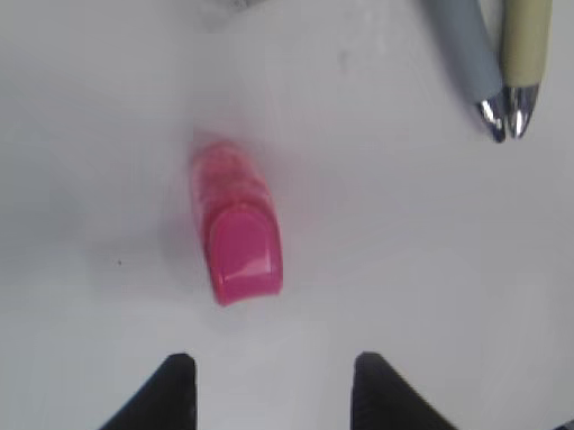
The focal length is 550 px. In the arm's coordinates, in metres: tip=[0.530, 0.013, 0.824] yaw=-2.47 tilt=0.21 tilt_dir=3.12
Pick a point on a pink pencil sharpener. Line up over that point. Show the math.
Pink pencil sharpener: at (237, 239)
Going straight down, the gripper lands at: (243, 259)
Gap right in the image ~ -0.005 m
Gap up in the image ~ 0.026 m
Image right, in the arm's axes = (cos(yaw), sin(yaw)) = (cos(-2.47), sin(-2.47)) = (-0.783, -0.622)
Image up, in the arm's axes = (-sin(yaw), cos(yaw)) = (0.622, -0.783)
Move = gap right * image right + gap up * image up = -0.005 * (-0.783, -0.622) + 0.026 * (0.622, -0.783) = (0.020, -0.017) m
New position = tip + move = (0.530, 0.013) + (0.020, -0.017) = (0.550, -0.004) m
Length of the move = sqrt(0.020**2 + (-0.017)**2) = 0.026 m
Lined up before the move (within 0.02 m)? 0.026 >= 0.02, so no
